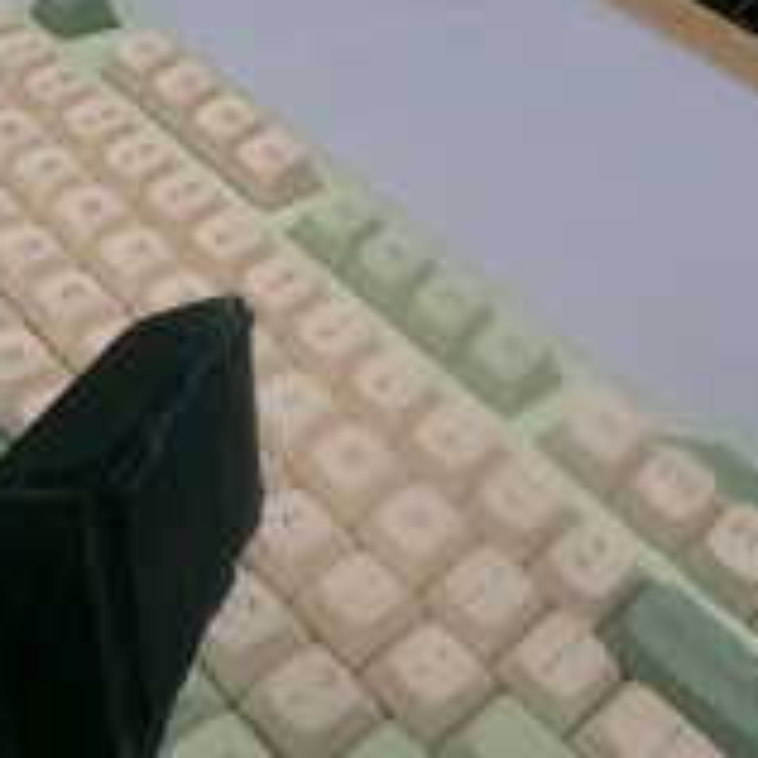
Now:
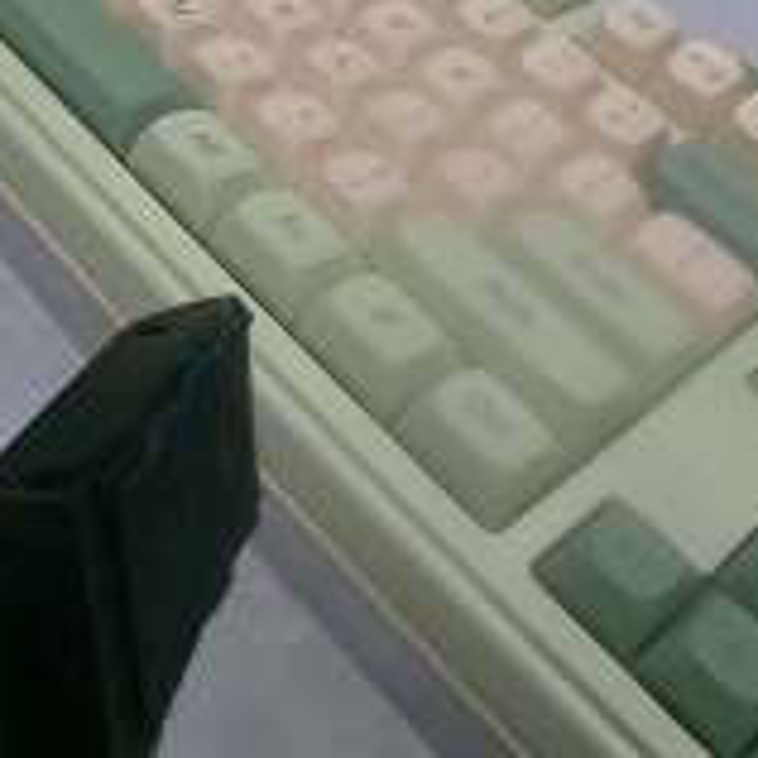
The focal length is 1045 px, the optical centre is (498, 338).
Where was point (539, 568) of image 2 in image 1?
out of view
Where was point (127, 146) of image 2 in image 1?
hidden
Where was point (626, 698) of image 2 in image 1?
out of view
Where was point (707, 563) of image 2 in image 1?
out of view
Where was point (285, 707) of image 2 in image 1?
out of view
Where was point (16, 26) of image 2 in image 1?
out of view
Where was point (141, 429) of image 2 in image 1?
on the gripper
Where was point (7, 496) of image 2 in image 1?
on the gripper
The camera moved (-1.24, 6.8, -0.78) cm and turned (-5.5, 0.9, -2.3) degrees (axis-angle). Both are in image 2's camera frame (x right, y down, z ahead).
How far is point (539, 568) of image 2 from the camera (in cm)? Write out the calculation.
In image 1: out of view, so can't triangulate
Estimated depth ≈ 15.0 cm
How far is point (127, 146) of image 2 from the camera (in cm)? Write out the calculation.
In image 1: hidden, so can't triangulate
Estimated depth ≈ 18.3 cm
